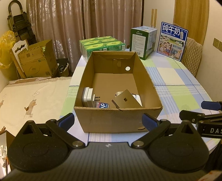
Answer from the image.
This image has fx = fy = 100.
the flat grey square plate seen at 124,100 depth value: 34 cm
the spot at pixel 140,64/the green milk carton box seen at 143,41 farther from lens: the green milk carton box seen at 143,41
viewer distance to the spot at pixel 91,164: 4 cm
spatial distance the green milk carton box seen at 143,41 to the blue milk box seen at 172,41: 29 cm
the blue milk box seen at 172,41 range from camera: 65 cm
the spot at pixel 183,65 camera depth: 66 cm
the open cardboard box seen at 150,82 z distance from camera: 31 cm
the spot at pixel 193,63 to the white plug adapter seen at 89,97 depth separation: 49 cm
